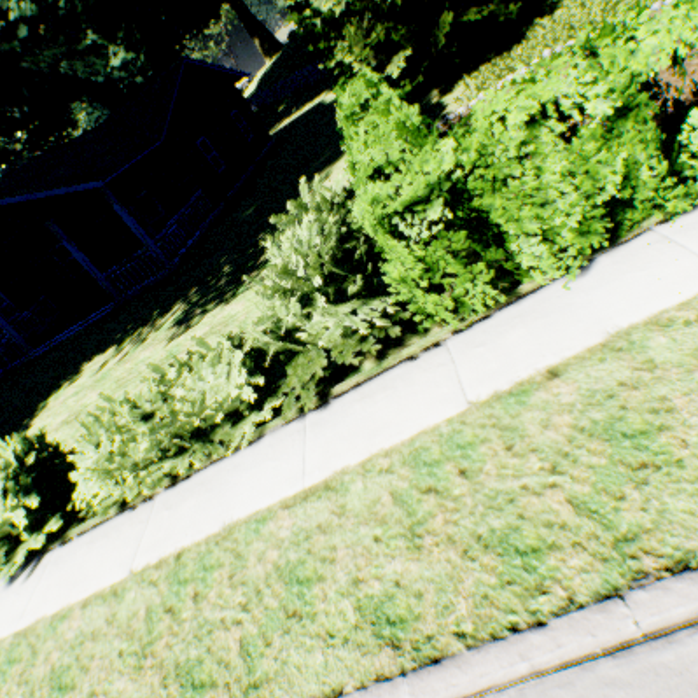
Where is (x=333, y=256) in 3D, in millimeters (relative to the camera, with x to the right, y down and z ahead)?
(-207, -1141, 6657)

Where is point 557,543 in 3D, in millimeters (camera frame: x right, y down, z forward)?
(1260, 1165, 3736)

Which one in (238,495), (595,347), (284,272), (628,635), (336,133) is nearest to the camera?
(628,635)

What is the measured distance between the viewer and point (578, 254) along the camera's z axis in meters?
5.71

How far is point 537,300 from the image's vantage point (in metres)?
5.67

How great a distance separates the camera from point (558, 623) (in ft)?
11.1

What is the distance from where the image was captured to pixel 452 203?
581 centimetres

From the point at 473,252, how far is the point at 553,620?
15.8ft

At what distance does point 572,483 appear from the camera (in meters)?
3.98

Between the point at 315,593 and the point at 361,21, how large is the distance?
1528 cm

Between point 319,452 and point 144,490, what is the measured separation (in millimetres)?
2724

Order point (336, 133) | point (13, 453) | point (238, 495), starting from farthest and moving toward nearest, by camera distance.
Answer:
point (336, 133) → point (13, 453) → point (238, 495)

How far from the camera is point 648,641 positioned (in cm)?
322

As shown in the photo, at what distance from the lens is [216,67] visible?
1007 inches

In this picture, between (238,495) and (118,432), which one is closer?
(238,495)

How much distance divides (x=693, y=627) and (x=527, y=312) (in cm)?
302

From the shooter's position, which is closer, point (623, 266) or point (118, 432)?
point (623, 266)

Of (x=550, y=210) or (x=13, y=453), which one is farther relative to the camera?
(x=13, y=453)

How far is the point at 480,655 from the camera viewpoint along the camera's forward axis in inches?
138

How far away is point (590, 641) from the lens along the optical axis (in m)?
3.27

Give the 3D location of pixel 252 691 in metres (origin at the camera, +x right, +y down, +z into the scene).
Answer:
(-0.69, 2.35, 4.16)

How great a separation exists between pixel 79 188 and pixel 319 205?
1084 cm

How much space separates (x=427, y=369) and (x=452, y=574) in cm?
225
